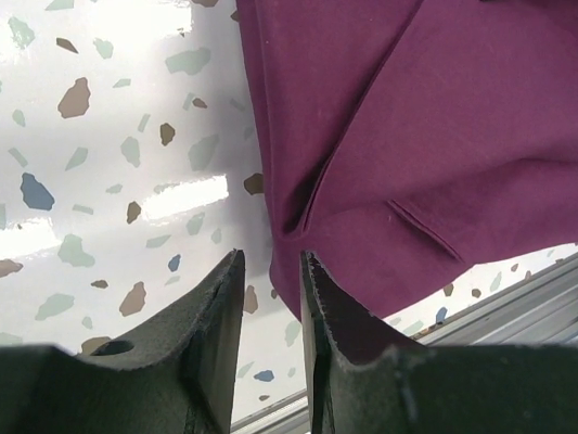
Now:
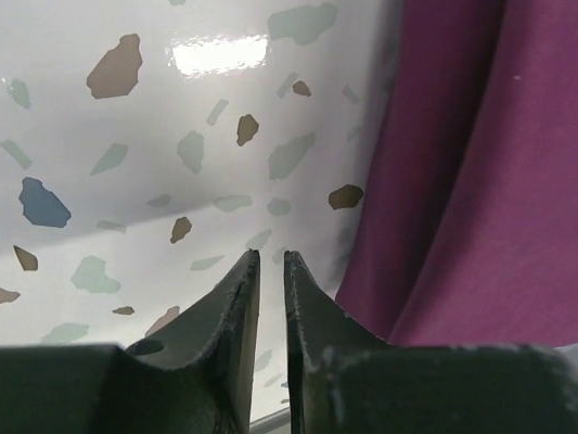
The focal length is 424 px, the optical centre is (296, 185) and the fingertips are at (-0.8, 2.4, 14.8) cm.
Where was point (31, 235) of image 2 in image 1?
[29, 217]
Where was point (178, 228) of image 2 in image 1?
[131, 210]
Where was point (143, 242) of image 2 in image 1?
[107, 222]
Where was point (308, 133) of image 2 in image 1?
[213, 134]
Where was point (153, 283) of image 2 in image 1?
[119, 259]
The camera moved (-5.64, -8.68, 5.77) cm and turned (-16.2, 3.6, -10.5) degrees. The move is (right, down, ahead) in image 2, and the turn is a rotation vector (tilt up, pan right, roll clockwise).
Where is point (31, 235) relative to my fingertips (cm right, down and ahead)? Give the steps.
Same point in image 1: (29, 217)
Lens distortion: small
With the camera's turn undone = (29, 217) rotated by (16.2, -3.6, 10.5) degrees = (-11, 38)
Disparity in y = 38 − 235 = -197 px
Pixels from centre = 38 − 185 = -147 px
Depth = (focal length × move down − pixels from centre × move ahead) ÷ disparity = (424 × (-8.68) − (-147) × 5.77) ÷ (-197) = (-3680.32 − (-848.19)) ÷ (-197) = -2832.13 ÷ (-197) = 14.4 cm
Right of the camera = (x − centre x) × depth ÷ focal length = (31 − 296) × 14.4 ÷ 424 = -9.0 cm
Down from the camera = (y − centre y) × depth ÷ focal length = (235 − 185) × 14.4 ÷ 424 = 1.7 cm
Offset = (right, down, depth) − fingertips = (-9.0, 1.7, 14.4) − (-0.8, 2.4, 14.8) = (-8.2, -0.7, -0.4) cm
Is that point where the fingertips would close? no
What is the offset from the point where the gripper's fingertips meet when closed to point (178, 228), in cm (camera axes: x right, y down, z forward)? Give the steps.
Same point in image 1: (131, 210)
Lens distortion: small
With the camera's turn undone = (131, 210) rotated by (16.2, -3.6, 10.5) degrees = (103, 53)
Disparity in y = 53 − 228 = -175 px
Pixels from centre = 53 − 185 = -132 px
Depth = (focal length × move down − pixels from centre × move ahead) ÷ disparity = (424 × (-8.68) − (-132) × 5.77) ÷ (-175) = (-3680.32 − (-761.64)) ÷ (-175) = -2918.68 ÷ (-175) = 16.7 cm
Right of the camera = (x − centre x) × depth ÷ focal length = (178 − 296) × 16.7 ÷ 424 = -4.6 cm
Down from the camera = (y − centre y) × depth ÷ focal length = (228 − 185) × 16.7 ÷ 424 = 1.7 cm
Offset = (right, down, depth) − fingertips = (-4.6, 1.7, 16.7) − (-0.8, 2.4, 14.8) = (-3.8, -0.7, 1.9) cm
Is that point where the fingertips would close? no
